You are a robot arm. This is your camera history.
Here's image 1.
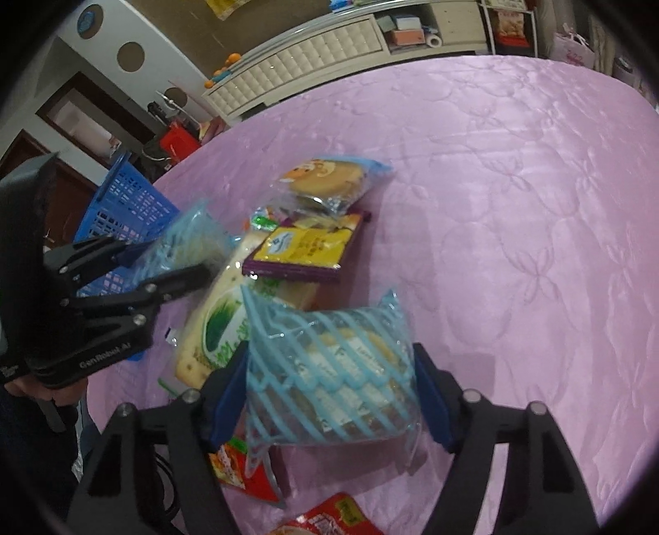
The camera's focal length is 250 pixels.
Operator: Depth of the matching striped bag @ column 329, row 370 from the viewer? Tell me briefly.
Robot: Looks like 95 millimeters.
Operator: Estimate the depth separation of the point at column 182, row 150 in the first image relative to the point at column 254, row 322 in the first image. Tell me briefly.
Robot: Roughly 1384 millimeters.
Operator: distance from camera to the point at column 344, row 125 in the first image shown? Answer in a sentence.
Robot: It's roughly 228 millimeters from the lens.
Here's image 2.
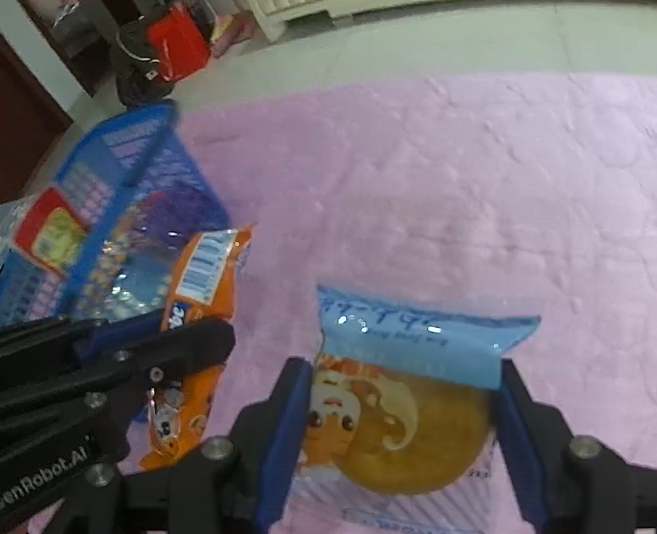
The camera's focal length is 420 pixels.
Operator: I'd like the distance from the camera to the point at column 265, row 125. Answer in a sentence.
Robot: Its depth is about 453 millimeters.
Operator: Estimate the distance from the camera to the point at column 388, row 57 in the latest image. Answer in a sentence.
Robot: The camera is 1211 millimeters from the point at column 388, row 57 in the latest image.
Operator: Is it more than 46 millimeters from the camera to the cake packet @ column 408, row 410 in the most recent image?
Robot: Yes
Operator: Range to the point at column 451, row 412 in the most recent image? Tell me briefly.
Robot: 100 millimeters or so.
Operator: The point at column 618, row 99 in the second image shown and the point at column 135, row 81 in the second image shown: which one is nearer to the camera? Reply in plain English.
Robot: The point at column 618, row 99 in the second image shown.
